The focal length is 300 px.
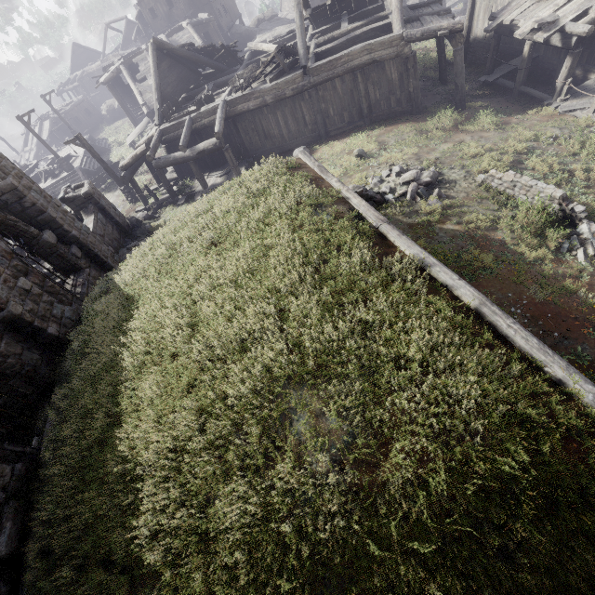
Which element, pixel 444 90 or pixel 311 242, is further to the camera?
pixel 444 90

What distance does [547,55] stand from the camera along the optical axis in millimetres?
15070

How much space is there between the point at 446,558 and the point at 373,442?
1.05 meters

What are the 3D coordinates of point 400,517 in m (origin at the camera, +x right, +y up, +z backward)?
(0.92, -1.96, -2.65)

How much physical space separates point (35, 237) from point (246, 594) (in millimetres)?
11904

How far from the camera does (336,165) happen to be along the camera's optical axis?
14.0 meters

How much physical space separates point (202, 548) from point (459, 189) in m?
11.7

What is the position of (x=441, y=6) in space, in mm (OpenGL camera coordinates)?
(7167, 14542, -14844)

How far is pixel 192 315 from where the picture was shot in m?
4.68

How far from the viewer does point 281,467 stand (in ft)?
10.3

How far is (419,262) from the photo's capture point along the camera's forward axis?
446 cm

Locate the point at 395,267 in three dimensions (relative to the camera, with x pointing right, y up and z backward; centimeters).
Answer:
(135, 42, -409)

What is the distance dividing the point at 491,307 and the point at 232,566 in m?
3.96

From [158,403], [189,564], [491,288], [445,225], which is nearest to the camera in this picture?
[189,564]

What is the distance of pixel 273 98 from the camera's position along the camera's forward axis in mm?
15562

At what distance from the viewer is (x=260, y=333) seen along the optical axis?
4.07m

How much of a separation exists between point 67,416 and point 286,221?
16.3 feet

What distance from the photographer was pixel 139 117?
32.0 meters

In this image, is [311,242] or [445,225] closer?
[311,242]

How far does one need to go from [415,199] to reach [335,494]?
974cm

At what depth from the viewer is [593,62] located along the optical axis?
13344 mm

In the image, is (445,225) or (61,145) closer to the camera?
(445,225)

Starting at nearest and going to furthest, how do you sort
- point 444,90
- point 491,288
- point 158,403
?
point 158,403
point 491,288
point 444,90
